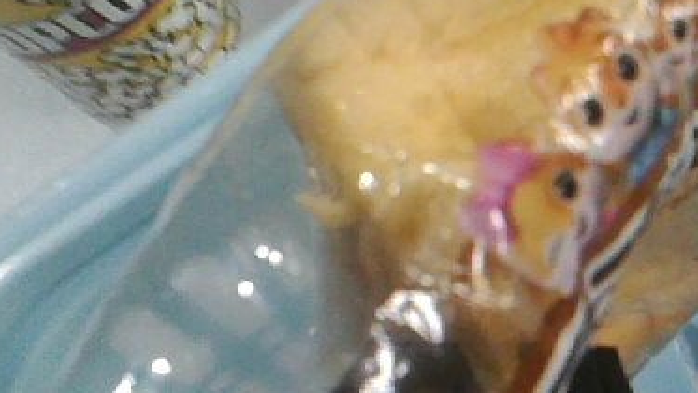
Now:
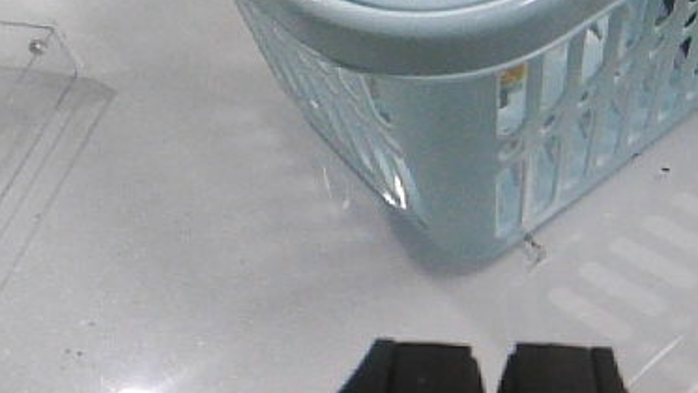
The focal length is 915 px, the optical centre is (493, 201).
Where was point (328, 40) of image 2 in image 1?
out of view
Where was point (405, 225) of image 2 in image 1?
out of view
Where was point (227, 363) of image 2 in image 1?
out of view
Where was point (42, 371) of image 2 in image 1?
out of view
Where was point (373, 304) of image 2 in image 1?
out of view
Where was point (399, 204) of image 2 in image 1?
out of view
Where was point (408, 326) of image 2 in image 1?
out of view
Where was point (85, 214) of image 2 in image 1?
out of view
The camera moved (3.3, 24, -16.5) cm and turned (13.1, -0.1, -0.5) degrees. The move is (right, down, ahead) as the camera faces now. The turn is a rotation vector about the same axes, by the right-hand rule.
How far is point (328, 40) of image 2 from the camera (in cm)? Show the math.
Match in image 1: out of view, so can't triangulate
Depth by eye ~ 25.5 cm
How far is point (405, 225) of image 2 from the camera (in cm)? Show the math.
Match in image 1: out of view, so can't triangulate
Depth by eye ~ 42.7 cm
